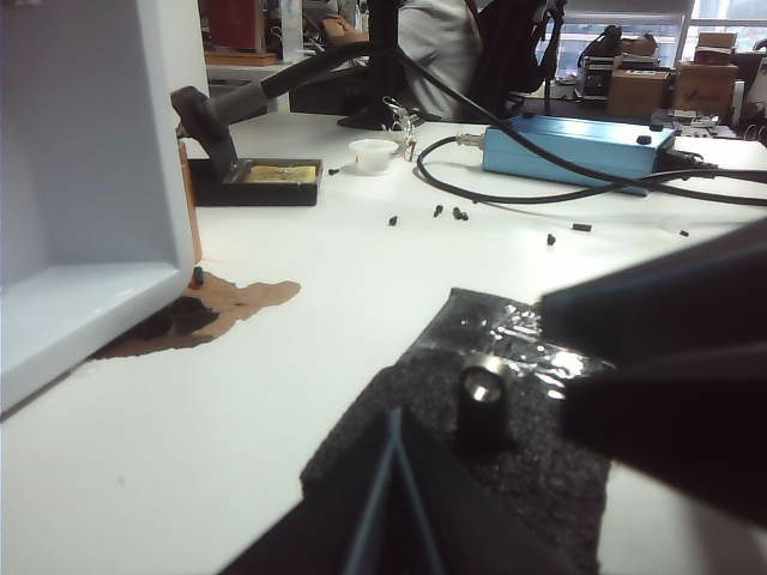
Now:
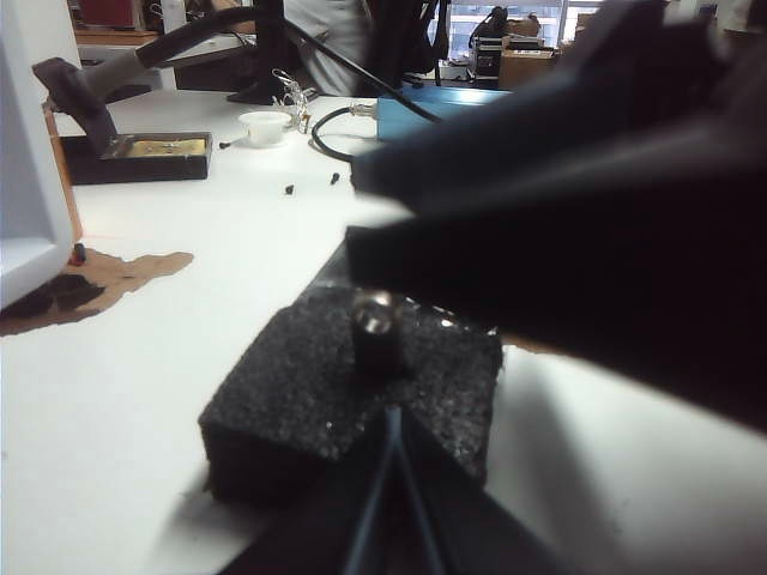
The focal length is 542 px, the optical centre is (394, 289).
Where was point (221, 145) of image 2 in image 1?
[330, 171]
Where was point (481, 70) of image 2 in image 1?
[589, 89]
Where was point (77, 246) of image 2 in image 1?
[196, 269]
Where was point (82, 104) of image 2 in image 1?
[208, 131]
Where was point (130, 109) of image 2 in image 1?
[248, 131]
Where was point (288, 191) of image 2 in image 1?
[391, 222]
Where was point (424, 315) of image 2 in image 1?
[530, 385]
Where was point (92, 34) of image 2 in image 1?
[218, 55]
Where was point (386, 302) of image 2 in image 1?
[496, 370]
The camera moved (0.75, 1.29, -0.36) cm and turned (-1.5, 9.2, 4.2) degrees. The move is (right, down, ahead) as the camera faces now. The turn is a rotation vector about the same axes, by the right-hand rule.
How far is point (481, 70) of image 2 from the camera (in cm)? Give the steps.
In image 1: (589, 89)
Lens distortion: small
Corrected for the turn = (589, 89) rotated by (1.5, -9.2, -4.2) degrees = (482, 71)
Disparity in x = 482 - 481 = 1 px, too small to triangulate
Depth by eye ≈ 564.2 cm
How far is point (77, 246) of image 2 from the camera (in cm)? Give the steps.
In image 1: (196, 269)
Lens distortion: small
Corrected for the turn = (196, 269) rotated by (1.5, -9.2, -4.2) degrees = (88, 272)
Disparity in y = 272 - 246 = 26 px
Pixels from centre = 272 - 289 = -17 px
Depth = (focal length · move down - pixels from centre · move ahead) / disparity = (542 · 1.29 - (-17) · (-0.36)) / 26 = (699.18 - 6.12) / 26 = 693.06 / 26 = 26.7 cm
